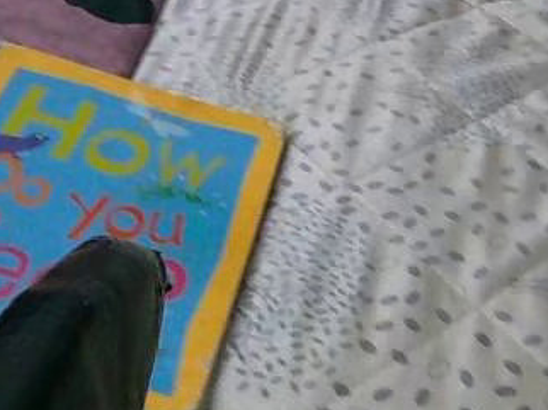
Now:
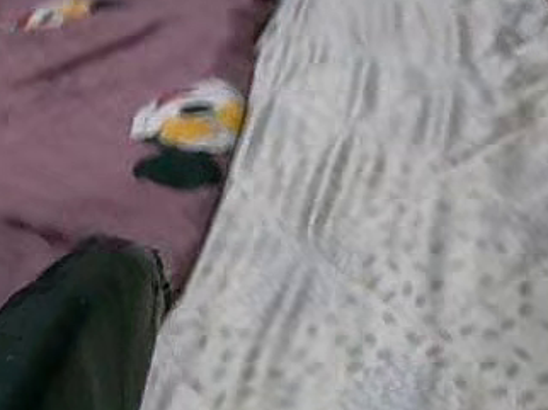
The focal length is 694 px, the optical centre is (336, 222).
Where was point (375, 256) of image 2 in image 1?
[298, 111]
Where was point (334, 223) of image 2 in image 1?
[262, 77]
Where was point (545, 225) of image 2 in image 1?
[456, 106]
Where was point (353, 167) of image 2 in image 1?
[285, 28]
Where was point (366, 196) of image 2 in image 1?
[295, 57]
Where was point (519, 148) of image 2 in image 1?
[444, 35]
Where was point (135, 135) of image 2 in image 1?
out of view
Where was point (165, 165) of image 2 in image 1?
out of view
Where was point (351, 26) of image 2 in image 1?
out of view
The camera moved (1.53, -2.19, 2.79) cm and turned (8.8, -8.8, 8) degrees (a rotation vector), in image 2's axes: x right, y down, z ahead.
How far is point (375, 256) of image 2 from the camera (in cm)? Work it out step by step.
In image 1: (298, 111)
Lens distortion: small
Without the rotation = (298, 111) rotated by (-8.8, 8.8, -8) degrees = (397, 217)
Parallax in y = 217 - 256 = -39 px
Pixels from centre = 217 - 222 = -5 px
Depth = (focal length · move down - pixels from centre · move ahead) / parallax = (694 · (-2.19) - (-5) · 2.79) / (-39) = (-1519.86 - (-13.95)) / (-39) = -1505.91 / (-39) = 38.6 cm
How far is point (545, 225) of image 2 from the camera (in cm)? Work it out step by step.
In image 1: (456, 106)
Lens distortion: small
Without the rotation = (456, 106) rotated by (-8.8, 8.8, -8) degrees = (556, 188)
Parallax in y = 188 - 225 = -37 px
Pixels from centre = 188 - 222 = -34 px
Depth = (focal length · move down - pixels from centre · move ahead) / parallax = (694 · (-2.19) - (-34) · 2.79) / (-37) = (-1519.86 - (-94.86)) / (-37) = -1425 / (-37) = 38.5 cm
